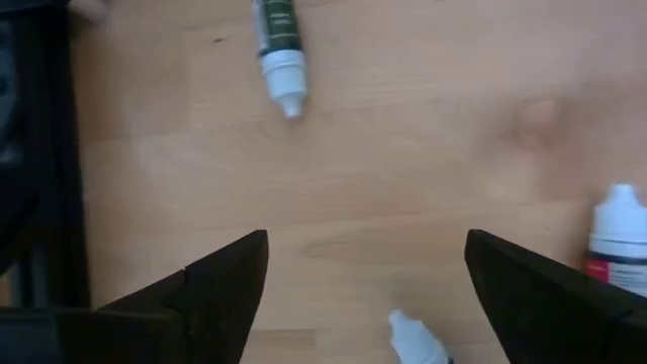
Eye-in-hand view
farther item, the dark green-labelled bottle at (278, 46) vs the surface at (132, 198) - The surface at (132, 198)
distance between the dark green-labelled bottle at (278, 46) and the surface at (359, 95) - 1.5 inches
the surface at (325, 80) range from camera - 5.7 inches
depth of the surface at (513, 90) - 5.3 inches
